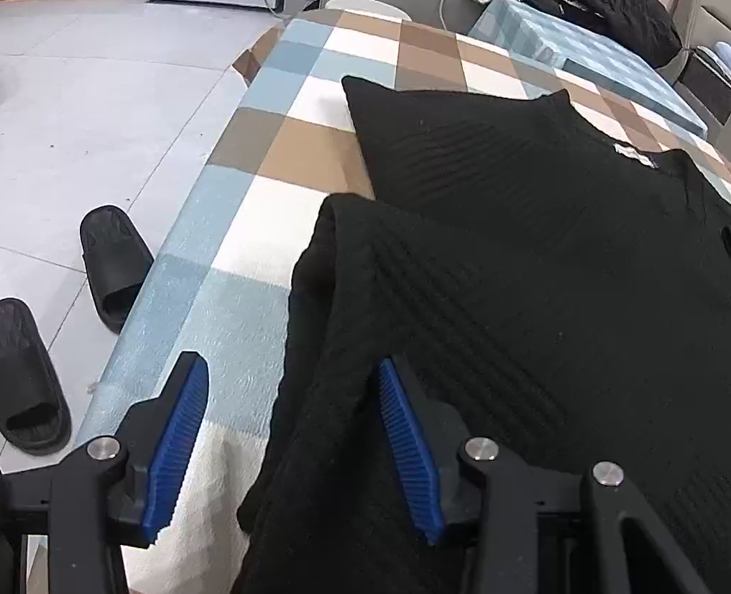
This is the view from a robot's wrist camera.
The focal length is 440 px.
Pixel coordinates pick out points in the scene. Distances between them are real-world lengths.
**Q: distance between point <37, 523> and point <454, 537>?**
distance from point <37, 523> to point <454, 537> is roughly 3.0 in

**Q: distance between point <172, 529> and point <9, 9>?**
distance from point <172, 529> to point <9, 9> is roughly 111.5 in

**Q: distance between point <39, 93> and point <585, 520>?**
distance from point <39, 93> to point <585, 520> is roughly 65.7 in

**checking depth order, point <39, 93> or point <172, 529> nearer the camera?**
Between point <39, 93> and point <172, 529>, the lens is nearest to point <172, 529>.

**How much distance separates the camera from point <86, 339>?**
Seen from the camera, point <86, 339> lies at a depth of 27.0 in.

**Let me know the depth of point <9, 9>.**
The range from the camera to point <9, 9> is 57.2 in.

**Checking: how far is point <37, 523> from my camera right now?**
The z-distance from the camera to point <37, 523> is 2.3 in.

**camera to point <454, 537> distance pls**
Point <454, 537> is at a depth of 2.8 in.

